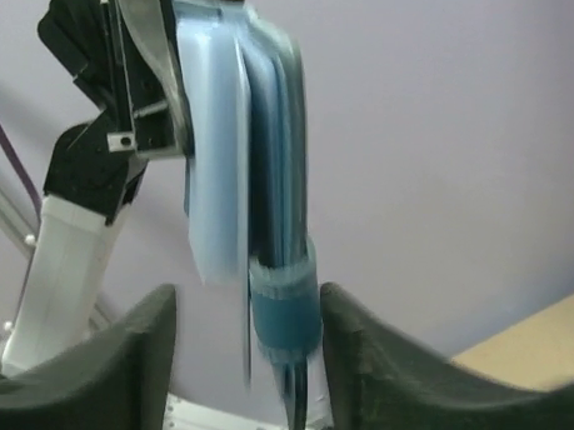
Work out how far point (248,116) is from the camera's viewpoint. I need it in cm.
11.9 centimeters
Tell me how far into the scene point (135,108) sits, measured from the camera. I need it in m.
0.256 meters
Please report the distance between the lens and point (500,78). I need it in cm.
65.4 centimeters
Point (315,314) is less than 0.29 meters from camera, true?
Yes
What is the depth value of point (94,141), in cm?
33.5 centimeters
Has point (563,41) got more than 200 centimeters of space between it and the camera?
No
